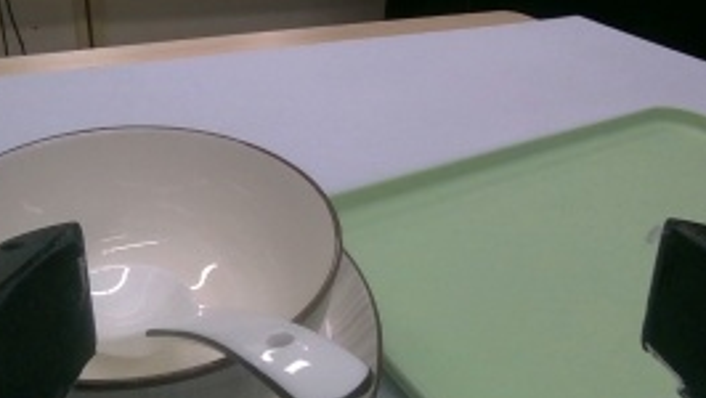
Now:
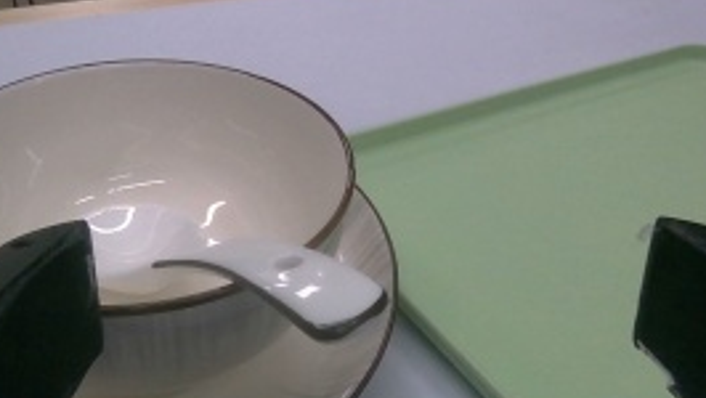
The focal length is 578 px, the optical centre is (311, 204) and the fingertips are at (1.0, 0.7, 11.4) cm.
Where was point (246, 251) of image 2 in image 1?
[236, 323]
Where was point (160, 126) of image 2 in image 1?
[155, 189]
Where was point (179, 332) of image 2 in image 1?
out of view
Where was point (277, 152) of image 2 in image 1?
[267, 218]
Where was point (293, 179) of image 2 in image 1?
[282, 245]
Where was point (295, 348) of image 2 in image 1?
out of view
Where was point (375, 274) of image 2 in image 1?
[359, 339]
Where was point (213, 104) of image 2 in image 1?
[207, 170]
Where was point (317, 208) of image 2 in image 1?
[306, 277]
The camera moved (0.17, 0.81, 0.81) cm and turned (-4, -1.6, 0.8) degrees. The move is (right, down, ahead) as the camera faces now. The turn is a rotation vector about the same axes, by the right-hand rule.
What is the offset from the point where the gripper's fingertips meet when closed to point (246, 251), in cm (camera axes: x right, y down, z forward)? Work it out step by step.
Same point in image 1: (236, 323)
Lens distortion: small
With the camera's turn undone = (236, 323) rotated by (4, 1.6, -0.8) degrees = (255, 282)
Disparity in y = 282 - 251 = 31 px
Pixels from centre = 282 - 204 = 78 px
Depth = (focal length * move down - pixels from centre * move ahead) / disparity = (578 * 0.81 - 78 * 0.81) / 31 = (468.18 - 63.18) / 31 = 405 / 31 = 13.1 cm
Right of the camera = (x - centre x) * depth / focal length = (246 - 311) * 13.1 / 578 = -1.5 cm
Down from the camera = (y - centre y) * depth / focal length = (251 - 204) * 13.1 / 578 = 1.1 cm
From the fingertips = (right, down, depth) - fingertips = (-1.5, 1.1, 13.1) - (1.0, 0.7, 11.4) = (-2.5, 0.4, 1.7) cm
Would closing now pinch that exact spot? no
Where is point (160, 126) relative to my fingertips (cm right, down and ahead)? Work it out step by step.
Same point in image 1: (155, 189)
Lens distortion: small
With the camera's turn undone = (155, 189) rotated by (4, 1.6, -0.8) degrees = (171, 151)
Disparity in y = 151 - 126 = 25 px
Pixels from centre = 151 - 204 = -53 px
Depth = (focal length * move down - pixels from centre * move ahead) / disparity = (578 * 0.81 - (-53) * 0.81) / 25 = (468.18 - (-42.93)) / 25 = 511.11 / 25 = 20.4 cm
Right of the camera = (x - centre x) * depth / focal length = (160 - 311) * 20.4 / 578 = -5.3 cm
Down from the camera = (y - centre y) * depth / focal length = (126 - 204) * 20.4 / 578 = -2.8 cm
From the fingertips = (right, down, depth) - fingertips = (-5.3, -2.8, 20.4) - (1.0, 0.7, 11.4) = (-6.3, -3.5, 9.0) cm
Would closing now pinch that exact spot? no
